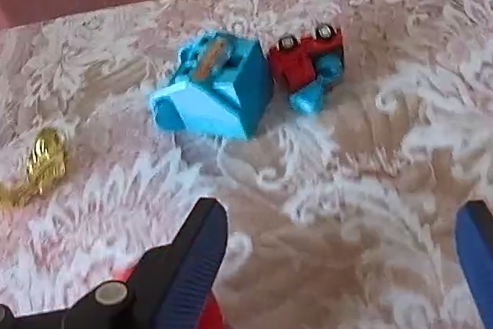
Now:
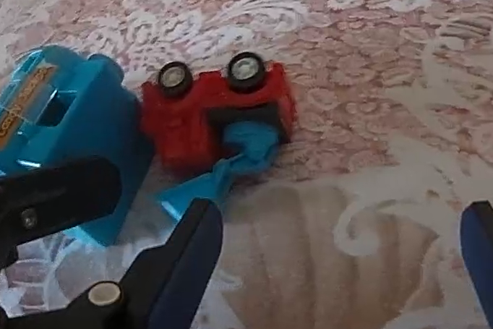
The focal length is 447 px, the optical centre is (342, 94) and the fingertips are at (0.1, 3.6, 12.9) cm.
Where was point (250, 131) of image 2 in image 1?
[330, 61]
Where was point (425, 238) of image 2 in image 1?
[418, 99]
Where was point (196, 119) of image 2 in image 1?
[304, 58]
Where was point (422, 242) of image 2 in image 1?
[417, 101]
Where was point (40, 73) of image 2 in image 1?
[218, 43]
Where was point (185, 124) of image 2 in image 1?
[299, 61]
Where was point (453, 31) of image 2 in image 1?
[422, 10]
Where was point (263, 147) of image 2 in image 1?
[336, 68]
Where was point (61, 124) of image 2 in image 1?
[240, 67]
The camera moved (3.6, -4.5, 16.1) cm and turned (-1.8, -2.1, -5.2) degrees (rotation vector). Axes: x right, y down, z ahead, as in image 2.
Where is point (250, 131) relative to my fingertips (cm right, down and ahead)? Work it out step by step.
Same point in image 1: (330, 61)
Lens distortion: small
With the camera's turn undone = (330, 61) rotated by (1.8, 2.1, 5.2) degrees = (350, 47)
Disparity in x = 350 − 250 = 100 px
Pixels from centre = 350 − 342 = 8 px
Depth = (focal length × move right − pixels from centre × move ahead) / disparity = (447 × 3.6 − 8 × 16.1) / 100 = (1609.2 − 128.8) / 100 = 1480.4 / 100 = 14.8 cm
Right of the camera = (x − centre x) × depth / focal length = (250 − 342) × 14.8 / 447 = -3.0 cm
Down from the camera = (y − centre y) × depth / focal length = (131 − 94) × 14.8 / 447 = 1.2 cm
Offset = (right, down, depth) − fingertips = (-3.0, 1.2, 14.8) − (0.1, 3.6, 12.9) = (-3.1, -2.4, 1.9) cm
If I closed now, would that point be between the fingertips? no
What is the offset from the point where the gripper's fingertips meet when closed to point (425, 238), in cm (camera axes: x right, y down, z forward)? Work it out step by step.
Same point in image 1: (418, 99)
Lens distortion: small
With the camera's turn undone = (418, 99) rotated by (1.8, 2.1, 5.2) degrees = (435, 93)
Disparity in y = 93 − 238 = -145 px
Pixels from centre = 93 − 94 = -1 px
Depth = (focal length × move down − pixels from centre × move ahead) / disparity = (447 × (-4.5) − (-1) × 16.1) / (-145) = (-2011.5 − (-16.1)) / (-145) = -1995.4 / (-145) = 13.8 cm
Right of the camera ≈ 2.7 cm
Down from the camera ≈ 4.7 cm
Offset = (right, down, depth) − fingertips = (2.7, 4.7, 13.8) − (0.1, 3.6, 12.9) = (2.6, 1.1, 0.9) cm
If I closed now, would that point be between the fingertips? maybe
